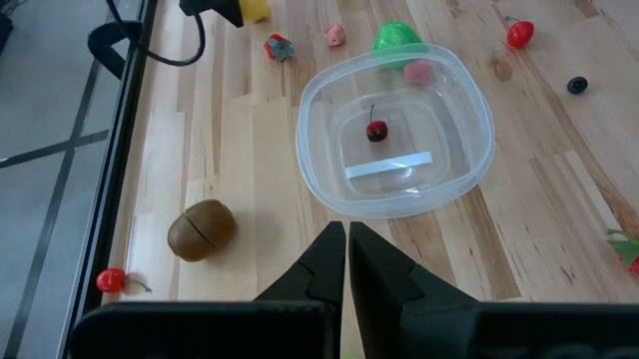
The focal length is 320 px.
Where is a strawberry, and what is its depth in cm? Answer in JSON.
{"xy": [278, 46], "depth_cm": 42.2}
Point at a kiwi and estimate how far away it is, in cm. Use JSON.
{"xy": [203, 228], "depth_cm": 29.9}
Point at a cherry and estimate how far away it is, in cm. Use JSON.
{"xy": [375, 129], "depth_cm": 33.7}
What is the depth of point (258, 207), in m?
0.350
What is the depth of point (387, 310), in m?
0.066
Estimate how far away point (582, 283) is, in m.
0.247
